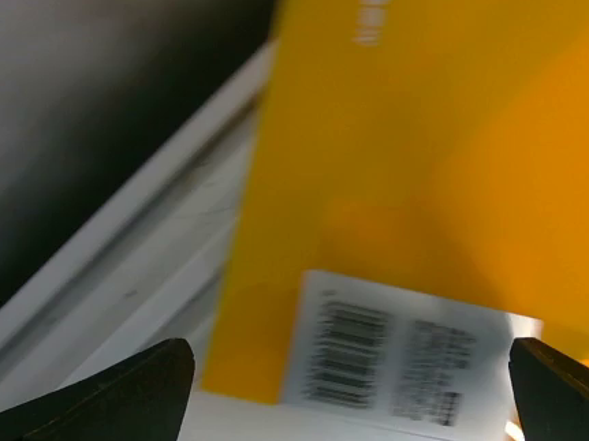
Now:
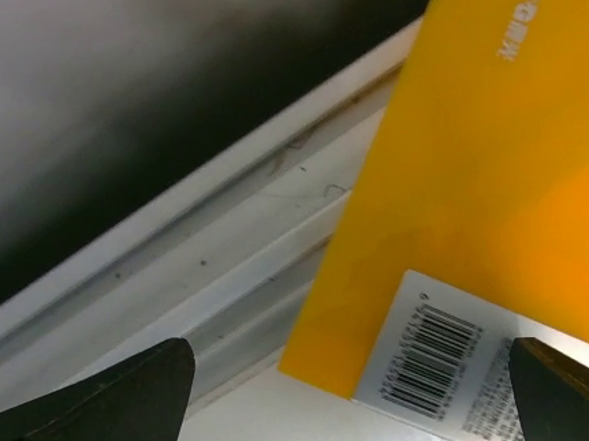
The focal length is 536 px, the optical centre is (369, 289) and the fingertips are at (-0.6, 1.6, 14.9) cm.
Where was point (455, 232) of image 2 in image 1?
[348, 225]
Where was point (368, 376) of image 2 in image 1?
[288, 379]
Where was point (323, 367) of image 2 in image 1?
[244, 380]
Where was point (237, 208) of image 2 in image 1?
[152, 235]
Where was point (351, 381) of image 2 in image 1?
[272, 387]
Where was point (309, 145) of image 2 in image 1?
[212, 160]
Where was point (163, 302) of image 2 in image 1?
[93, 340]
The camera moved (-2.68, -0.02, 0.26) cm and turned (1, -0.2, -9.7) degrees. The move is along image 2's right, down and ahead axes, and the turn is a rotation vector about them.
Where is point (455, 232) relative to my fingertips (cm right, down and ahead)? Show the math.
In image 1: (348, 225)
Lens distortion: small
With the camera's turn undone = (348, 225) rotated by (-1, 0.2, 9.7) degrees = (360, 232)
Shift in x = 360 − 455 = -95 px
Pixels from centre = 360 − 369 = -9 px
Depth = (focal length × move right − pixels from centre × move ahead) / shift = (536 × (-2.68) − (-9) × 0.26) / (-95) = (-1436.48 − (-2.34)) / (-95) = -1434.14 / (-95) = 15.1 cm
Right of the camera = (x − centre x) × depth / focal length = (455 − 369) × 15.1 / 536 = 2.4 cm
Down from the camera = (y − centre y) × depth / focal length = (232 − 289) × 15.1 / 536 = -1.6 cm
Offset = (right, down, depth) − fingertips = (2.4, -1.6, 15.1) − (-0.6, 1.6, 14.9) = (3.0, -3.2, 0.2) cm
If I closed now, would that point be between the fingertips? no
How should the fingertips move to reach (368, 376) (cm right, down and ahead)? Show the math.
In image 1: (288, 379)
Lens distortion: small
With the camera's turn undone = (288, 379) rotated by (-1, 0.2, 9.7) degrees = (275, 374)
Shift in x = 275 − 368 = -93 px
Pixels from centre = 275 − 369 = -94 px
Depth = (focal length × move right − pixels from centre × move ahead) / shift = (536 × (-2.68) − (-94) × 0.26) / (-93) = (-1436.48 − (-24.44)) / (-93) = -1412.04 / (-93) = 15.2 cm
Right of the camera = (x − centre x) × depth / focal length = (368 − 369) × 15.2 / 536 = 0.0 cm
Down from the camera = (y − centre y) × depth / focal length = (376 − 289) × 15.2 / 536 = 2.5 cm
Offset = (right, down, depth) − fingertips = (0.0, 2.5, 15.2) − (-0.6, 1.6, 14.9) = (0.6, 0.9, 0.3) cm
If I closed now, would that point be between the fingertips? yes
